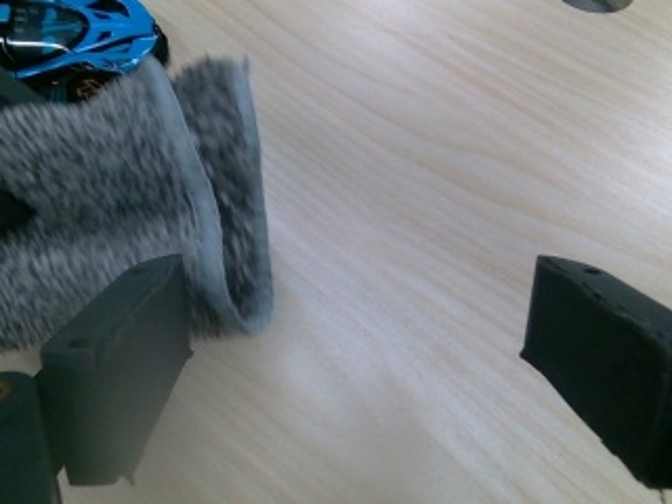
Operator: Estimate depth: the spot at pixel <490, 303>.
Robot: ~184 mm.
Operator: Estimate depth: the spot at pixel <160, 318>.
Robot: ~78 mm.
Operator: Estimate depth: the spot at pixel <660, 446>.
Robot: ~65 mm.
Operator: Estimate depth: the spot at pixel <59, 271>.
Robot: ~110 mm.
